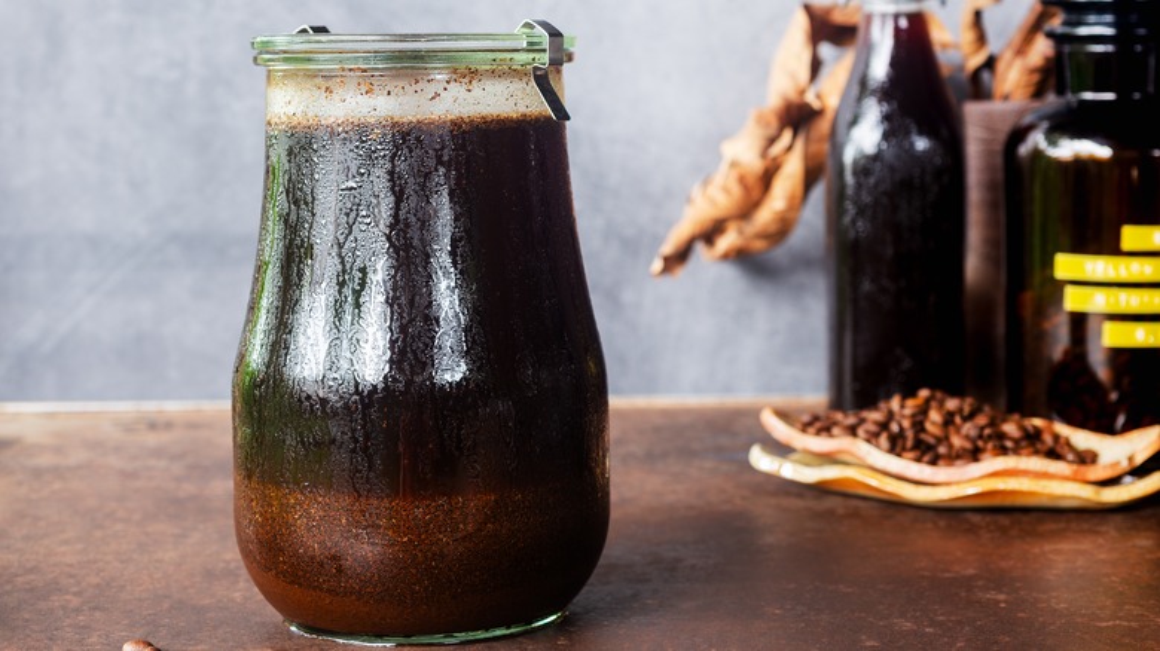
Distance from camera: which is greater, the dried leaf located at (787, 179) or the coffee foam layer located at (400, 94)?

The dried leaf.

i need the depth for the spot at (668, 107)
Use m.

1.403 m.

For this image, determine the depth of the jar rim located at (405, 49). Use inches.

32.4 in.

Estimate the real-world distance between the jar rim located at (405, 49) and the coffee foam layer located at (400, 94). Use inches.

0.6 in.

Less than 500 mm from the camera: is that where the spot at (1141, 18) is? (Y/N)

N.

